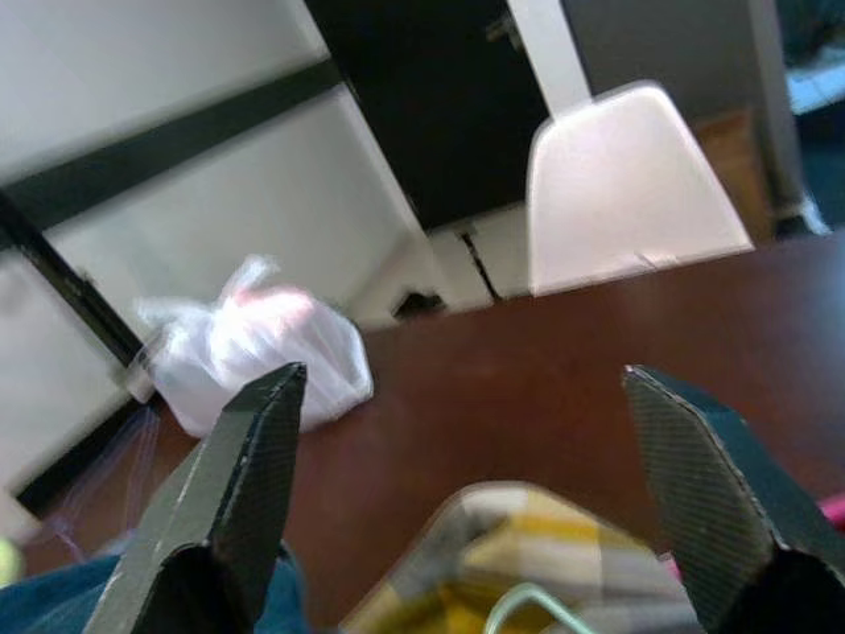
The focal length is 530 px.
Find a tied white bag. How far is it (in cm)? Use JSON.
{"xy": [225, 344], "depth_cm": 50.6}
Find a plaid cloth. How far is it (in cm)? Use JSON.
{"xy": [499, 535], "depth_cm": 24.3}
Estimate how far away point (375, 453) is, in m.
0.435
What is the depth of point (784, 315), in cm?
33.4
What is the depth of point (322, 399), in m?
0.520
